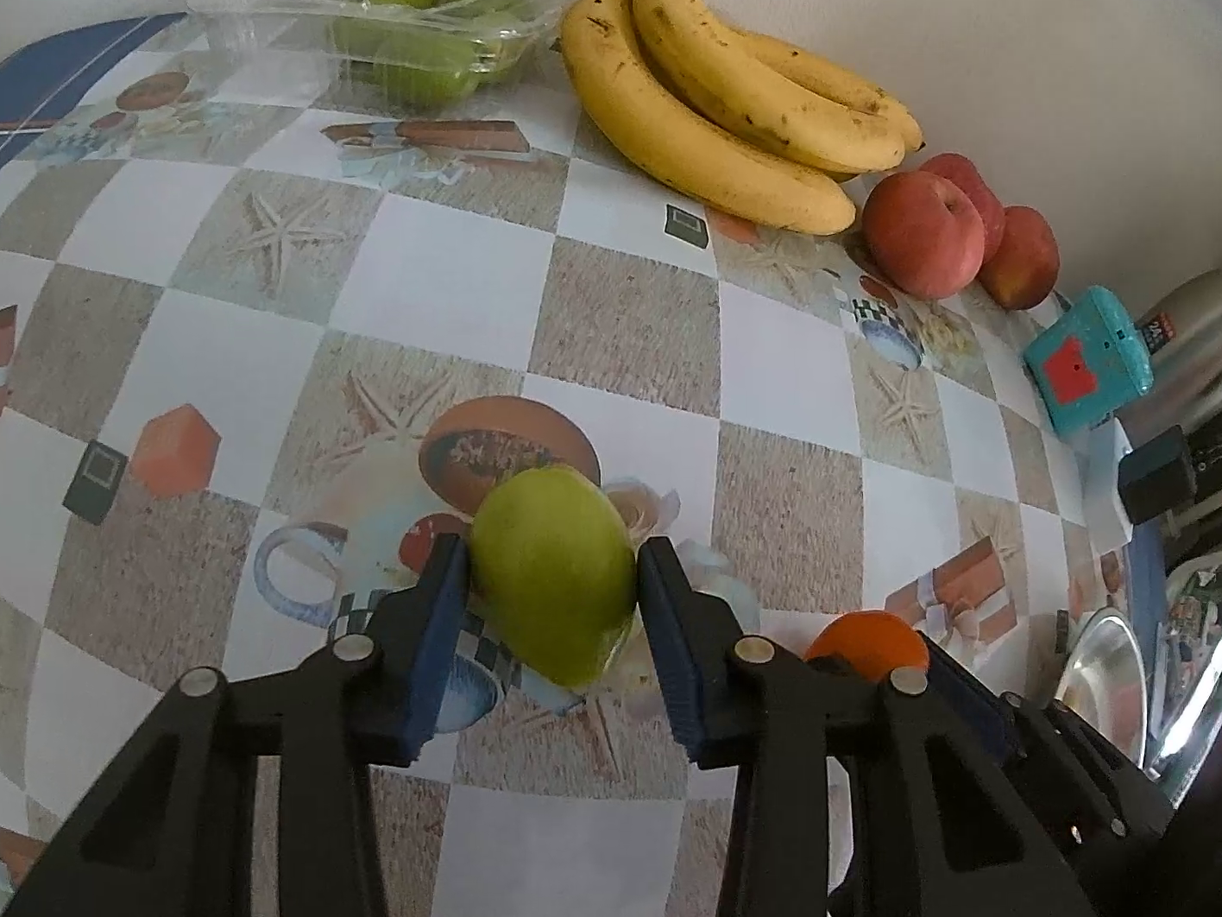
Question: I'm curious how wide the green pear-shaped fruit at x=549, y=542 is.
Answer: approx. 3.5 cm

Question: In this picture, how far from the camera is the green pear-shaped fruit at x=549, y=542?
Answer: approx. 10.9 cm

